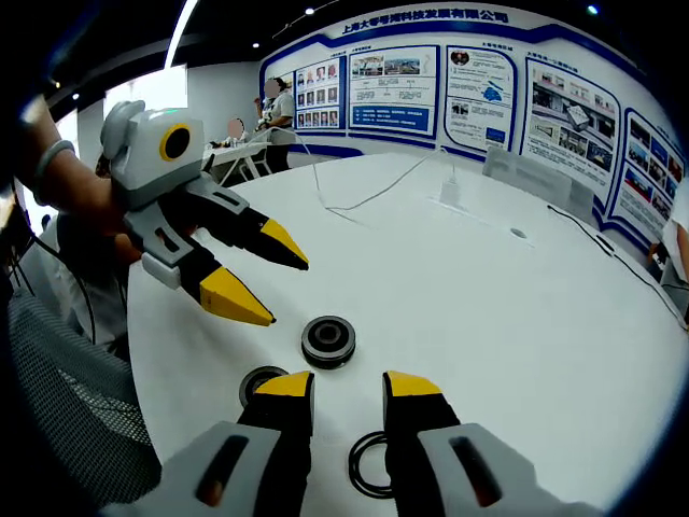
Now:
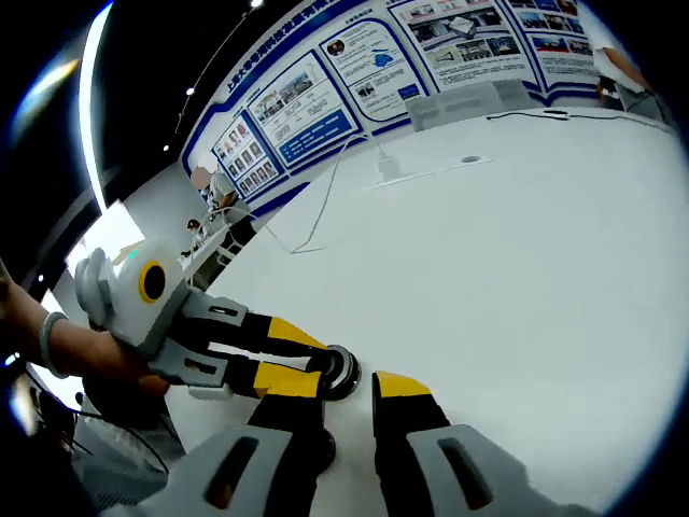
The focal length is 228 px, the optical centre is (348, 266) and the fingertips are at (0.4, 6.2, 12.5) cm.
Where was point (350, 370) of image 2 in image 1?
[349, 350]
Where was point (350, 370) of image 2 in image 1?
[349, 350]
